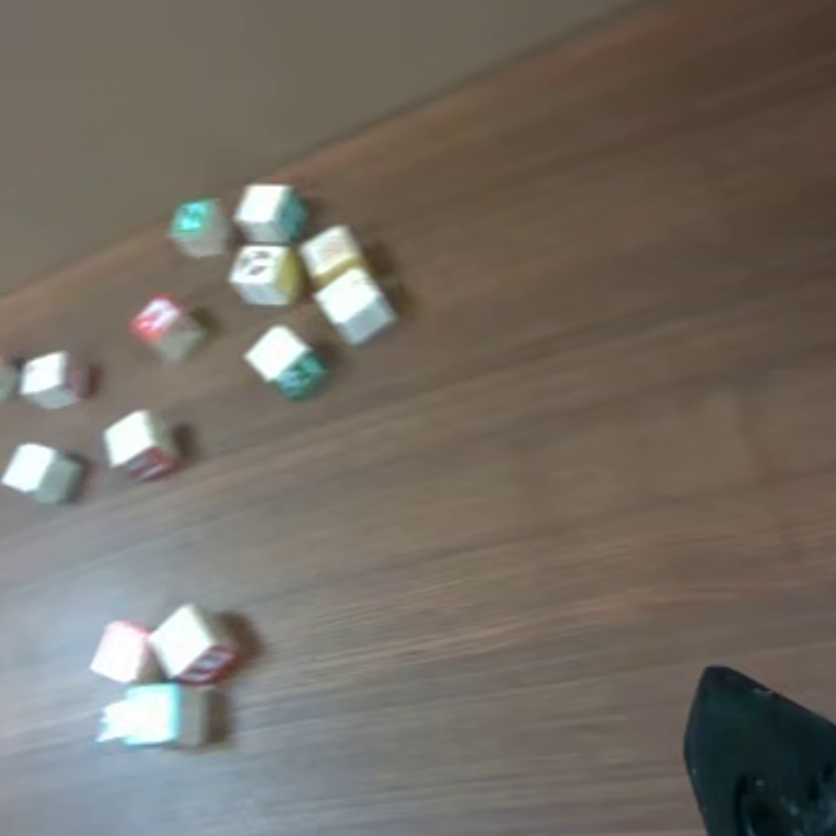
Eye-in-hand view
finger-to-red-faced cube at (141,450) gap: 0.420 meters
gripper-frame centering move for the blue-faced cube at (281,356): 0.020 meters to the left, 0.097 meters down
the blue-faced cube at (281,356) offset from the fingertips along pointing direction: 0.385 meters
